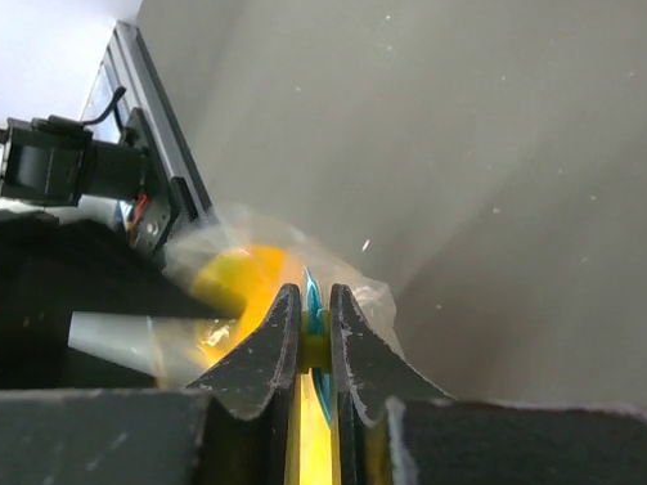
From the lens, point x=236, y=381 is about 0.081 metres away.
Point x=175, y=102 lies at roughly 0.553 metres from the camera.
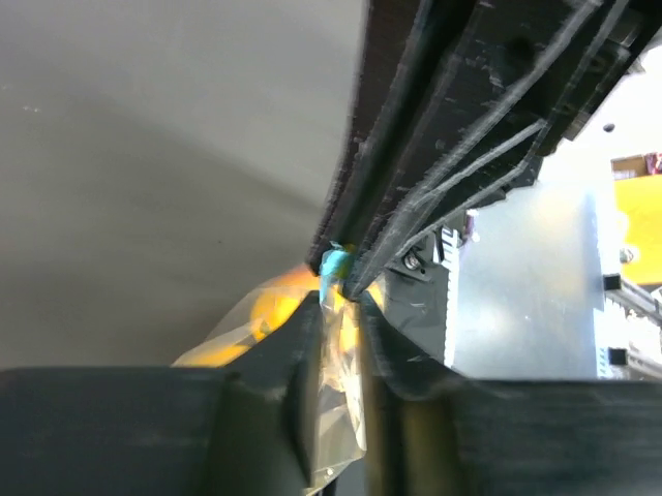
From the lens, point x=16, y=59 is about 0.250 metres away.
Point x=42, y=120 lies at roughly 0.252 metres from the camera.
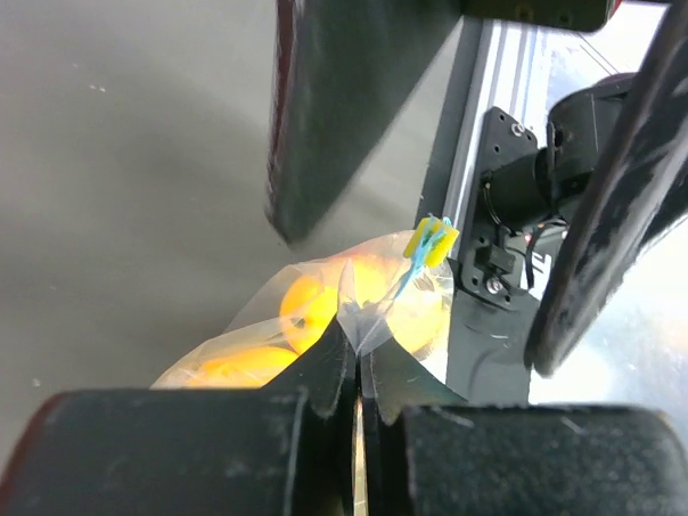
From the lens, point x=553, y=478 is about 0.030 metres away.
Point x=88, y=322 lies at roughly 0.241 metres from the camera.
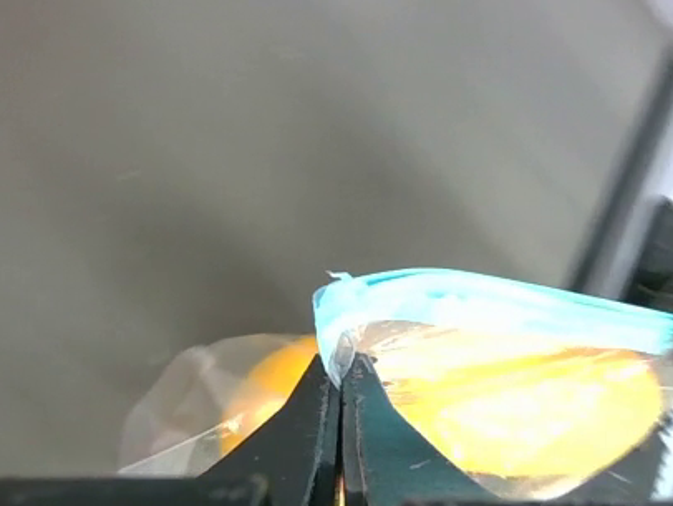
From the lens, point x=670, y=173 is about 0.540 metres away.
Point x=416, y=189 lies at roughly 0.376 metres from the camera.
